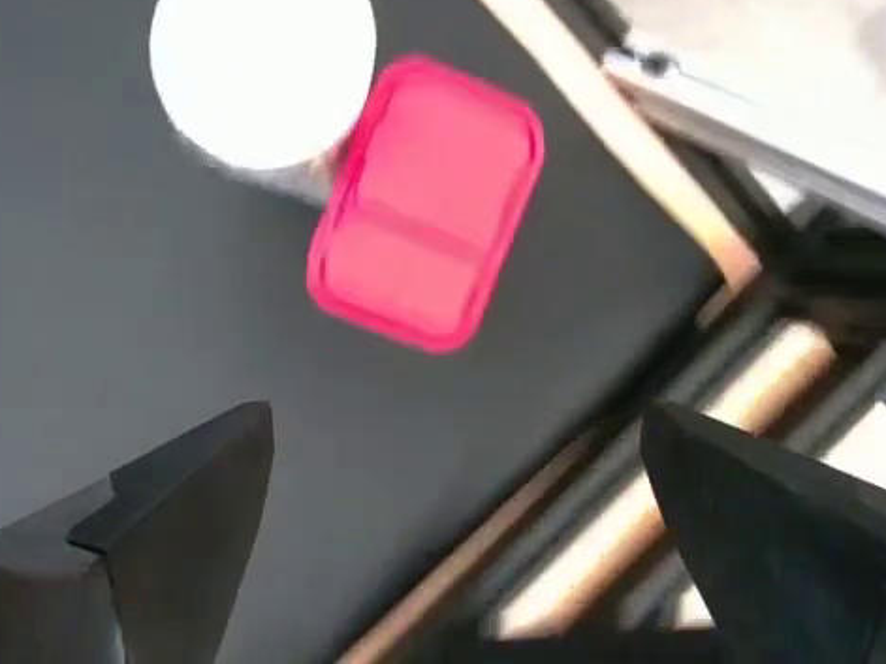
Query: Please say which way the white-lidded jar must be moved horizontally for it to be centred in this photo.
Result: right
Query: If the robot picked up the pink-lidded pack, would it need to carry it left or right to reach the white-lidded jar?
Result: left
Query: Determine whether the white-lidded jar is down or up from the pink-lidded pack in the image.
Result: up
Query: In terms of width, is the pink-lidded pack larger than 64 mm?
Result: No
